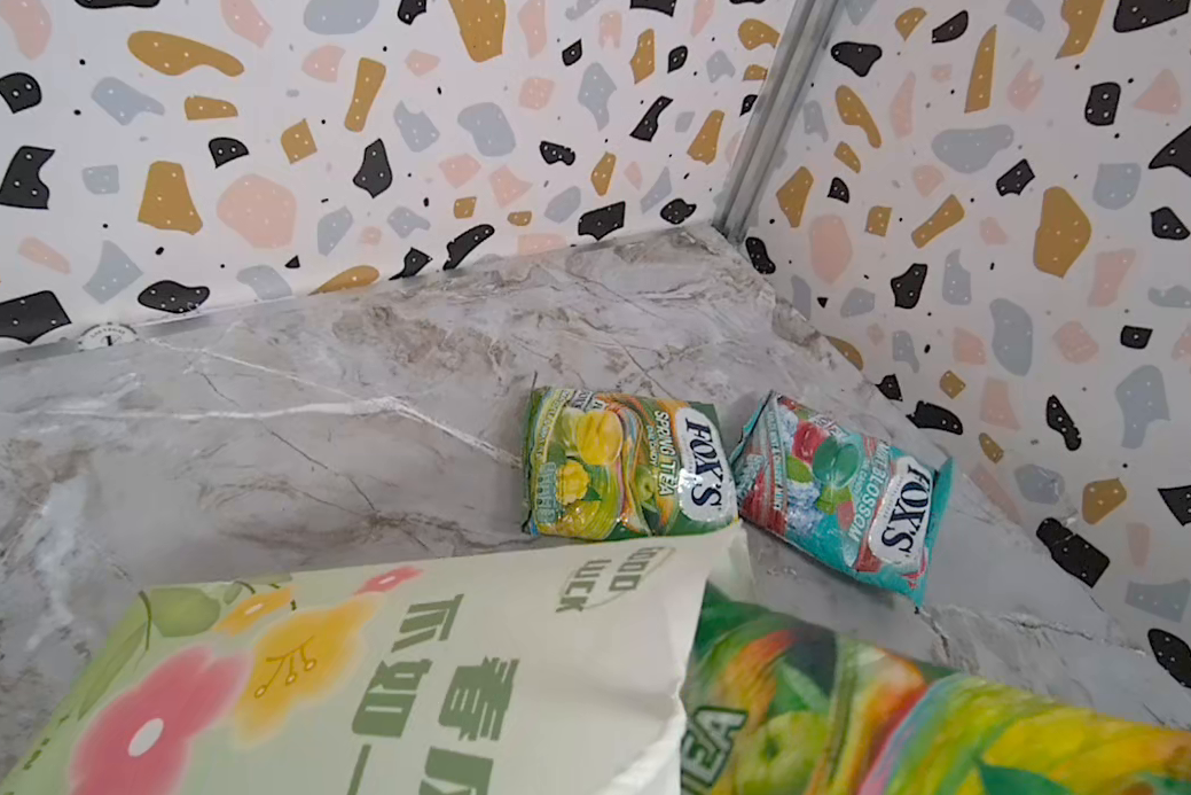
> How long is it, the teal packet seen at <839, 496>, in cm? A rough figure will do.
14
> How far do you reckon the paper bag seen at <279, 754> is from the green-yellow packet seen at <627, 466>, in cm? A rough figure will do.
35
> Where along the depth axis is the green-yellow packet seen at <627, 466>, counting from the camera, in cm? A rough figure will do.
51
